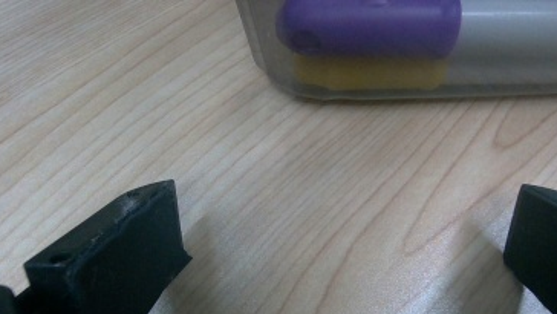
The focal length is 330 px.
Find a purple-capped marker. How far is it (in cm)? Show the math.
Position in the image: (326, 26)
Opposite edges: (277, 29), (458, 29)
Size in pixels = 458 - 277 = 181 px
True size: about 4.8 cm
Depth = focal length * true size / size in pixels = 330 * 4.8 / 181 = 8.8 cm
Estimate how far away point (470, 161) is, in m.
0.111
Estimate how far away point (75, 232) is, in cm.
6.3
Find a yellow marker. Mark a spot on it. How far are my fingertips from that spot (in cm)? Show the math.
Where the fingertips would meet: pixel (340, 206), depth: about 11.4 cm
Yellow marker: pixel (331, 72), depth: about 10.5 cm
Forward = object depth - fingertip depth = 10.5 - 11.4 = -0.9 cm
Right of the fingertips: about -0.4 cm
Down from the fingertips: about -4.3 cm
Total distance = sqrt(forward^2 + right^2 + down^2) = sqrt((-0.9)^2 + (-0.4)^2 + (-4.3)^2) = 4.4 cm
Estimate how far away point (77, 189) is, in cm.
10.5
